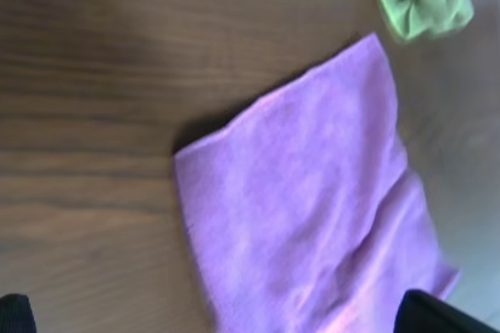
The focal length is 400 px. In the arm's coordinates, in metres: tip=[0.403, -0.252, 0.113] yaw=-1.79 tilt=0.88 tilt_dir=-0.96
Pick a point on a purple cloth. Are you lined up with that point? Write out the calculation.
Purple cloth: pixel (310, 229)
Going straight down, the gripper lands at: (45, 270)
Gap right in the image ~ 0.195 m
Gap up in the image ~ 0.021 m
Image right, in the arm's axes = (cos(yaw), sin(yaw)) = (cos(-1.79), sin(-1.79)) = (-0.217, -0.976)
Image up, in the arm's axes = (-sin(yaw), cos(yaw)) = (0.976, -0.217)
Move = gap right * image right + gap up * image up = 0.195 * (-0.217, -0.976) + 0.021 * (0.976, -0.217) = (-0.022, -0.195) m
Goal = tip + move = (0.403, -0.252) + (-0.022, -0.195) = (0.381, -0.447) m
Length of the move = sqrt((-0.022)**2 + (-0.195)**2) = 0.196 m
Lined up (within 0.02 m)? 0.196 >= 0.02, so no
